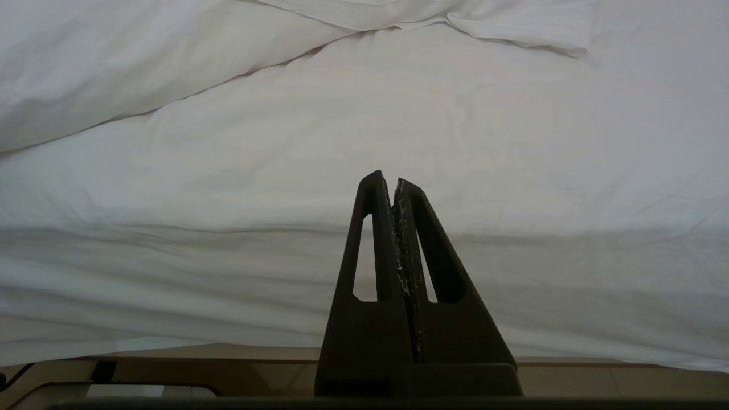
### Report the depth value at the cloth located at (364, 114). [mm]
316 millimetres

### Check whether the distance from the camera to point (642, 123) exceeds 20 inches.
No

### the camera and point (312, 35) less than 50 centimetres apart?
Yes

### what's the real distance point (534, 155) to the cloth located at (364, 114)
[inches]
5.7 inches

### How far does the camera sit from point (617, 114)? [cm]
32.7 centimetres

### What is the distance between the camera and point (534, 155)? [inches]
11.9 inches

